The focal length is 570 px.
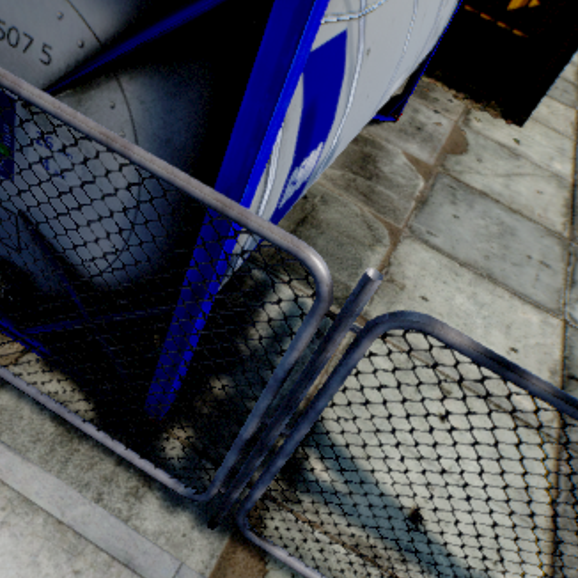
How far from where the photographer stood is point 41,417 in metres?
3.53

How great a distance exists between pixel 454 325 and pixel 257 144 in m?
4.05

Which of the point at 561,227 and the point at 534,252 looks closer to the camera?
the point at 534,252

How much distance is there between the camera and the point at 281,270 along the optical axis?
18.0 ft

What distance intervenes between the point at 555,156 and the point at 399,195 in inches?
176

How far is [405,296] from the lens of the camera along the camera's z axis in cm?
589

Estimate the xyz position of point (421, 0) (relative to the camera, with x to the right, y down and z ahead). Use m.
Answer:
(1.14, -2.53, 5.27)

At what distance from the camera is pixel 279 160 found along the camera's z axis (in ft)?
9.92

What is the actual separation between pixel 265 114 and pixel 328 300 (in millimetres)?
774

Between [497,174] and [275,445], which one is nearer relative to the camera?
[275,445]

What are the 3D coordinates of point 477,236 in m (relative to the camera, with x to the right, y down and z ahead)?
(2.32, -0.63, 7.32)

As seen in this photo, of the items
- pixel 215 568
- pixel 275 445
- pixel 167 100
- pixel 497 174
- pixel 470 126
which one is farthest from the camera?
pixel 470 126

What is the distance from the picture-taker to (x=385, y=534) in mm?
3872

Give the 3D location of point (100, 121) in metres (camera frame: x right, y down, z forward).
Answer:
(-0.90, -0.79, 2.66)

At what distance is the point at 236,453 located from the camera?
2905 millimetres

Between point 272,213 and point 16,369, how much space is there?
203 cm

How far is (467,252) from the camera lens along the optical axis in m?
6.95

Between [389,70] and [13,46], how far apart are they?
3.29 metres

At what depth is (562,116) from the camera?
478 inches

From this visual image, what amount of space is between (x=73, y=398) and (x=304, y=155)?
2198 millimetres

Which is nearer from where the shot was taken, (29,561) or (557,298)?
(29,561)

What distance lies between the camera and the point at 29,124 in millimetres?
2750

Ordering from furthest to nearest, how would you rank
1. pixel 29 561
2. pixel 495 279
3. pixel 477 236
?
pixel 477 236 → pixel 495 279 → pixel 29 561
